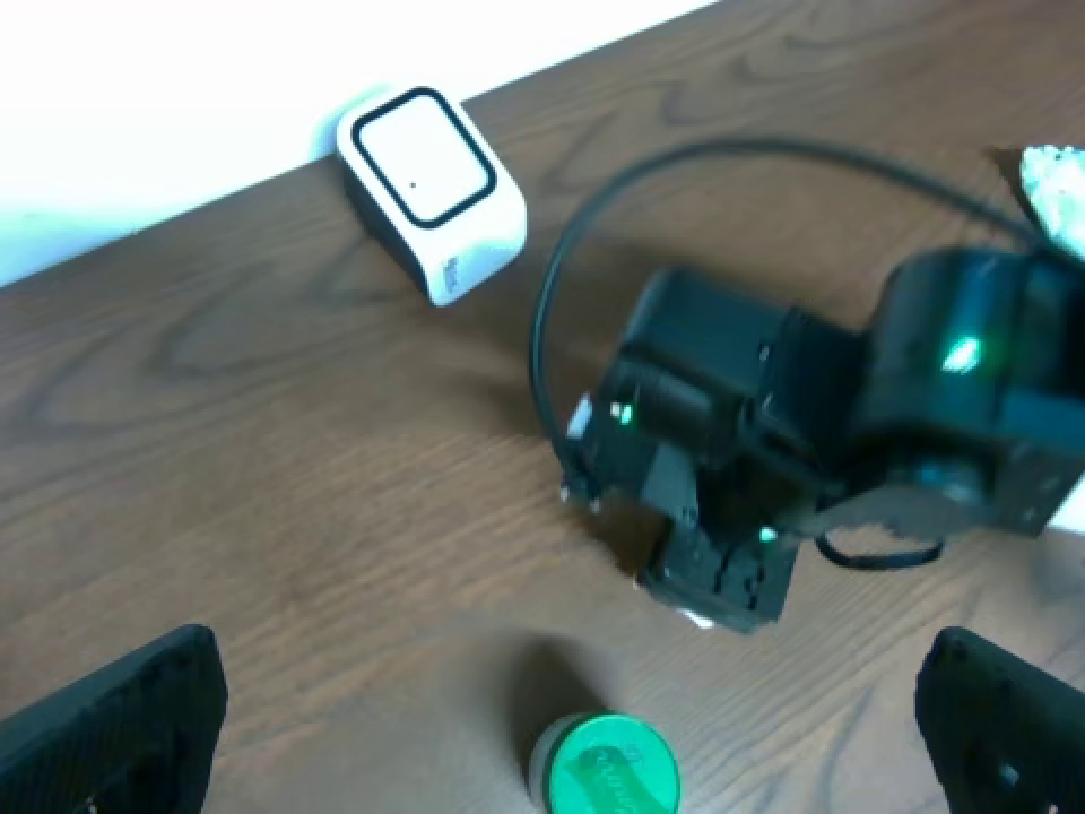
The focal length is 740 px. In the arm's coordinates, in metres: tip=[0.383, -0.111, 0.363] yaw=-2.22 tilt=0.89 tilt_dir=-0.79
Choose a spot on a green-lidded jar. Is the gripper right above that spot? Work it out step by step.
Green-lidded jar: at (602, 760)
Where the gripper would land: (459, 718)
Gap right in the picture ≈ 0.068 m
Gap up in the picture ≈ -0.020 m
Picture right, in the arm's axes = (cos(yaw), sin(yaw)) = (cos(-2.22), sin(-2.22)) = (-0.605, -0.797)
Picture up, in the arm's axes = (-sin(yaw), cos(yaw)) = (0.797, -0.605)
Move = gap right × picture right + gap up × picture up = 0.068 × (-0.605, -0.797) + (-0.020) × (0.797, -0.605) = (-0.057, -0.042) m
Target = tip + move = (0.383, -0.111) + (-0.057, -0.042) = (0.326, -0.153) m
Distance to move = √((-0.057)² + (-0.042)²) = 0.071 m
Lined up (within 0.02 m)? 0.071 ≥ 0.02, so no
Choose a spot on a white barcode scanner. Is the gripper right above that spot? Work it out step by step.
White barcode scanner: at (432, 191)
Where the gripper would land: (459, 718)
Gap right in the picture ≈ -0.040 m
Gap up in the picture ≈ 0.316 m
Picture right, in the arm's axes = (cos(yaw), sin(yaw)) = (cos(-2.22), sin(-2.22)) = (-0.605, -0.797)
Picture up, in the arm's axes = (-sin(yaw), cos(yaw)) = (0.797, -0.605)
Move = gap right × picture right + gap up × picture up = -0.040 × (-0.605, -0.797) + 0.316 × (0.797, -0.605) = (0.276, -0.159) m
Target = tip + move = (0.383, -0.111) + (0.276, -0.159) = (0.659, -0.270) m
Distance to move = √(0.276² + (-0.159)²) = 0.319 m
Lined up (within 0.02 m)? 0.319 ≥ 0.02, so no
